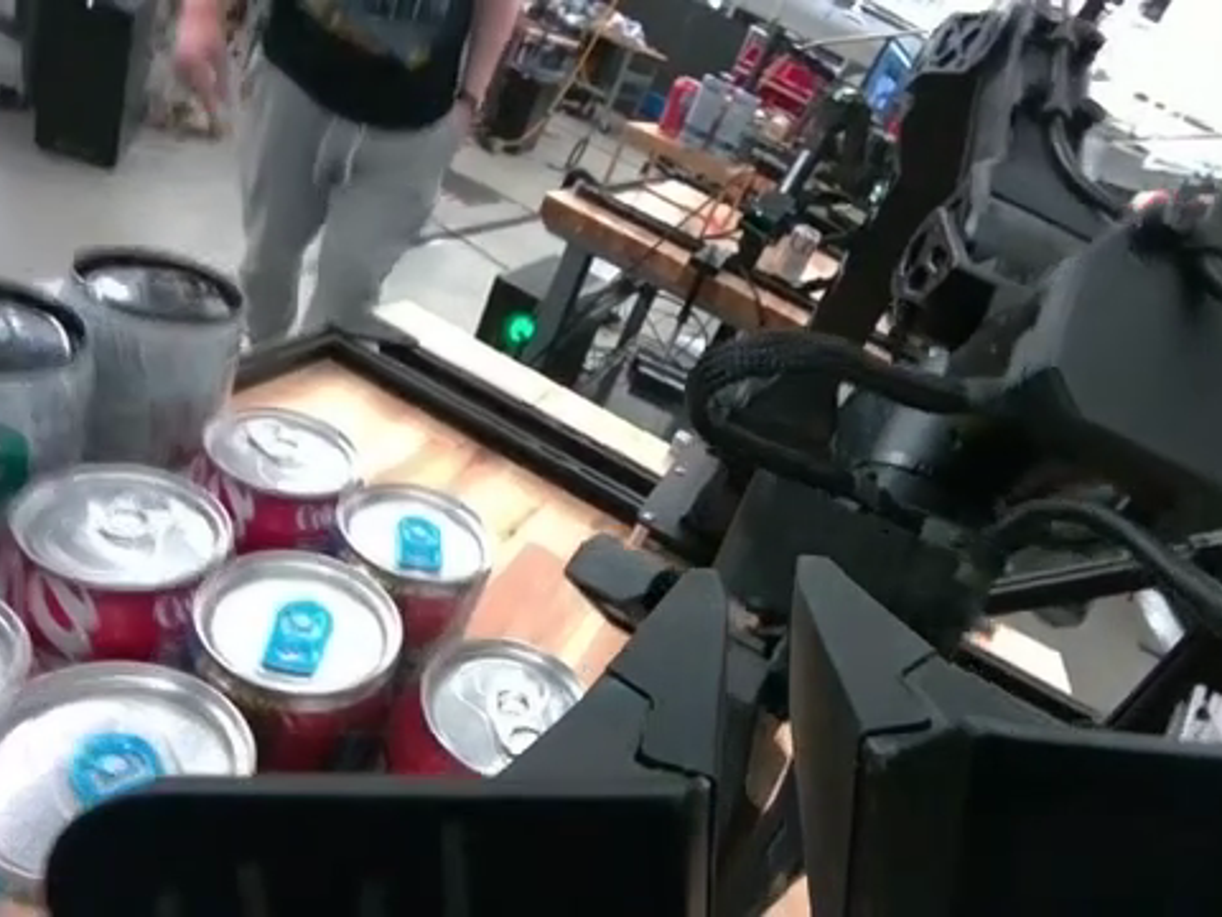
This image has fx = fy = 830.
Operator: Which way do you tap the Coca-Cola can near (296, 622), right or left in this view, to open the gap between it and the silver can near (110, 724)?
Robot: Right.
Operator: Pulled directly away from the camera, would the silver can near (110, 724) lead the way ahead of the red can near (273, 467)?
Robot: No.
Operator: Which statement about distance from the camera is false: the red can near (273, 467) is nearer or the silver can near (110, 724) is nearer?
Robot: The red can is nearer.
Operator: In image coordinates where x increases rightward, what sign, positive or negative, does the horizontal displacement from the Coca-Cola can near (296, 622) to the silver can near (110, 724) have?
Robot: Negative.
